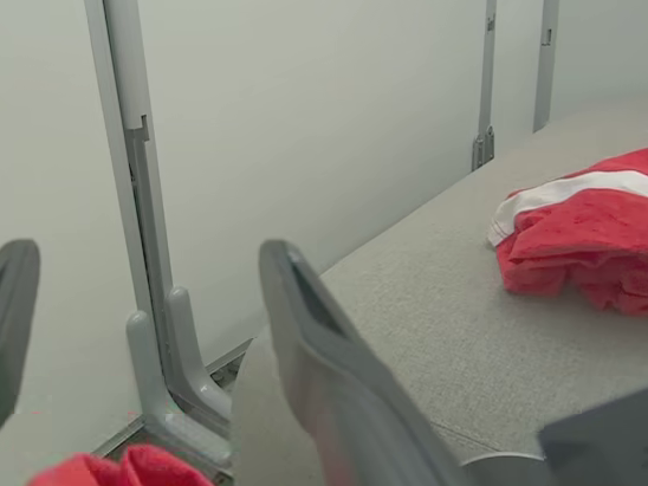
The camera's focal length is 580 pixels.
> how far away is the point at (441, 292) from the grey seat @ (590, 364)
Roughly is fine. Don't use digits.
Thirteen centimetres
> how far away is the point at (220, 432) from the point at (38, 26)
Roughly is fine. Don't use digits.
Fifty-nine centimetres
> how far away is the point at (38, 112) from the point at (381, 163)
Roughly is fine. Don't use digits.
Seventy-nine centimetres
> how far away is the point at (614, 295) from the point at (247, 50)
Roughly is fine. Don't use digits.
Fifty-six centimetres
